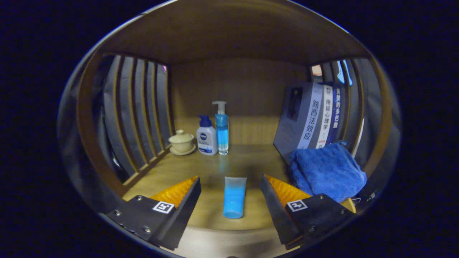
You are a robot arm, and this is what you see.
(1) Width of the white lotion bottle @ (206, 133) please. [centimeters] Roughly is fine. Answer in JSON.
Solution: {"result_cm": 6}
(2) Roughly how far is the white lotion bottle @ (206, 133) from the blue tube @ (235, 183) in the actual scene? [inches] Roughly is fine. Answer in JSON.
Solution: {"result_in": 7}
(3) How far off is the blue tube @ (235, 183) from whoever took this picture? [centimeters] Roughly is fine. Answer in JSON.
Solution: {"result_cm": 21}
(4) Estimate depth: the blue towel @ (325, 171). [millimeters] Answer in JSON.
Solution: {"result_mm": 159}
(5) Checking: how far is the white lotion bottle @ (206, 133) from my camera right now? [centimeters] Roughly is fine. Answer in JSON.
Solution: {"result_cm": 33}
